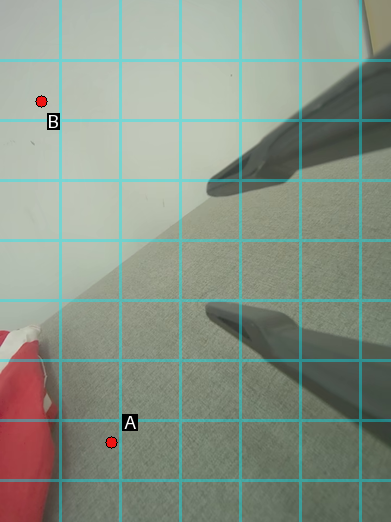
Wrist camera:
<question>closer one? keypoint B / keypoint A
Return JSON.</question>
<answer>{"result": "keypoint A"}</answer>
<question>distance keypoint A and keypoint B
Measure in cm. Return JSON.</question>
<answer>{"result_cm": 59.5}</answer>
